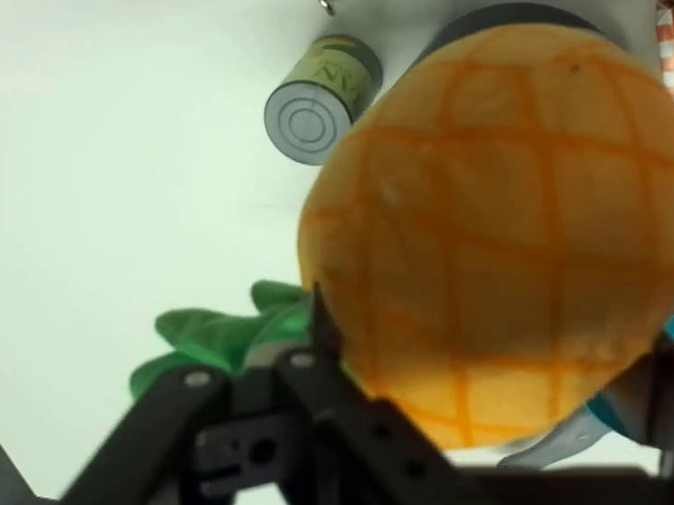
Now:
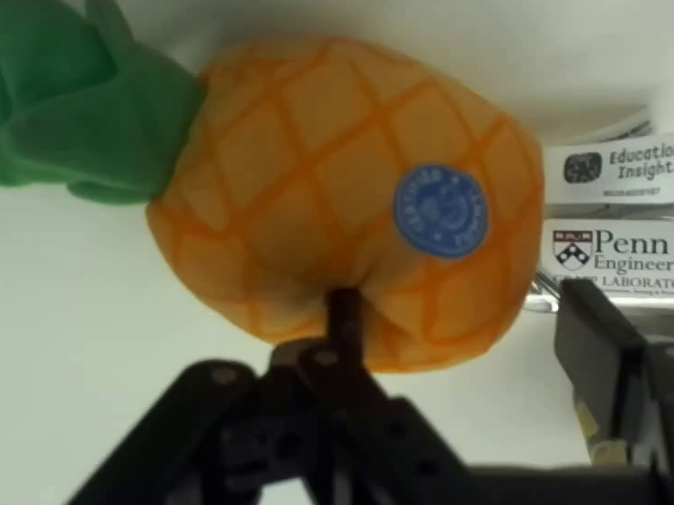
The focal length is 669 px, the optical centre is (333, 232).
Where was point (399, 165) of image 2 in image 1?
out of view
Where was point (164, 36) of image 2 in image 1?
out of view
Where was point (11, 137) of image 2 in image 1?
out of view
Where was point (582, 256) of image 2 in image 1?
out of view
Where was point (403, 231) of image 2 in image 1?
out of view
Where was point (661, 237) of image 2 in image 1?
out of view
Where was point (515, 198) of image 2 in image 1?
out of view
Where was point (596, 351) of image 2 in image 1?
on the gripper
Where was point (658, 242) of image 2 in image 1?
out of view
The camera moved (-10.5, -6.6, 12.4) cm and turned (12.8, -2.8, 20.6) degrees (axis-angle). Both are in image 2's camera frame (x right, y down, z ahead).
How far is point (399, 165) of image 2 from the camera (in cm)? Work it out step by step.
In image 1: out of view, so can't triangulate
Depth by eye ~ 15.1 cm
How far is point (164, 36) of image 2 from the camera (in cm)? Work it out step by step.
In image 1: out of view, so can't triangulate
Depth by eye ~ 20.1 cm
